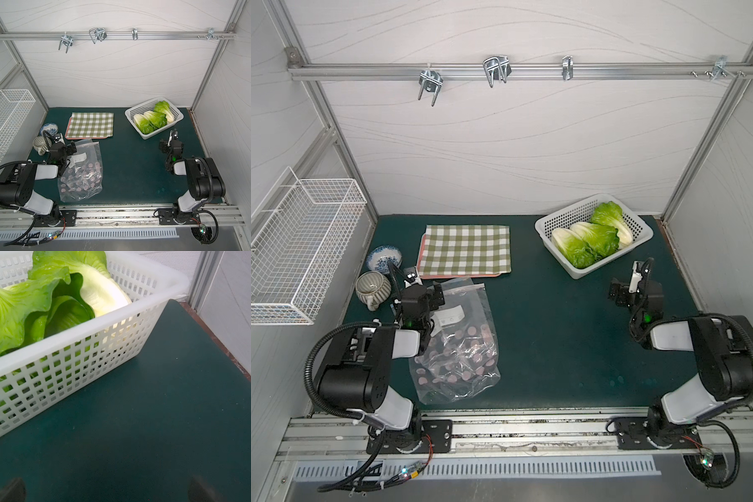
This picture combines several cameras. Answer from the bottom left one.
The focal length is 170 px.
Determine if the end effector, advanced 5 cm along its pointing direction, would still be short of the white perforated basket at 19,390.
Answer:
yes
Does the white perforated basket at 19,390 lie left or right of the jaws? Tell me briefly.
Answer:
Left.
